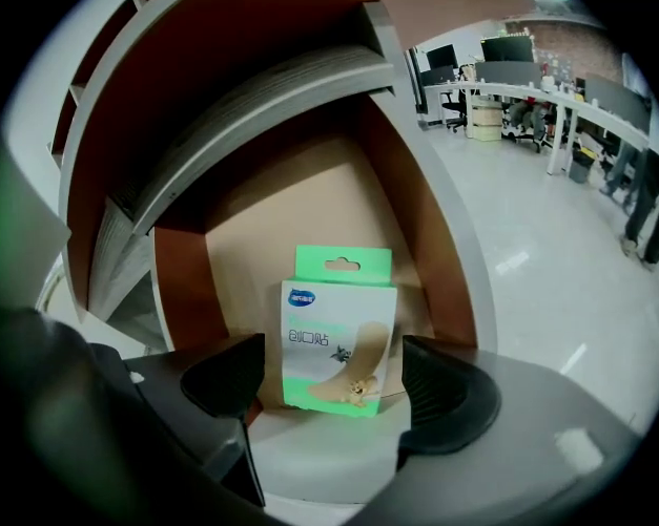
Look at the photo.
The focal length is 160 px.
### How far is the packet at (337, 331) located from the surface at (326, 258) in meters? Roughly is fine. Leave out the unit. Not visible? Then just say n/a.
0.05

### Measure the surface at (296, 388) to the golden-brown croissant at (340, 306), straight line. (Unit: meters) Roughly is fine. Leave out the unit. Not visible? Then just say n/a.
n/a

